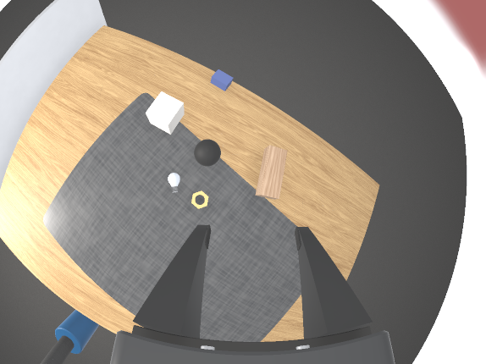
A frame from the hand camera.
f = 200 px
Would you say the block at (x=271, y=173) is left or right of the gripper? The answer is right.
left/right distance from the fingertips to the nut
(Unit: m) Roughly 0.093 metres to the left for the nut.
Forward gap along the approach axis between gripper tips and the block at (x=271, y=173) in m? Around 0.261 metres to go.
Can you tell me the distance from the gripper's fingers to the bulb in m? 0.292 metres, roughly.
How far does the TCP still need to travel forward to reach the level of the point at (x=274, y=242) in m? Approximately 0.183 metres.
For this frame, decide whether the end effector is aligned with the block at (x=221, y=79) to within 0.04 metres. nope
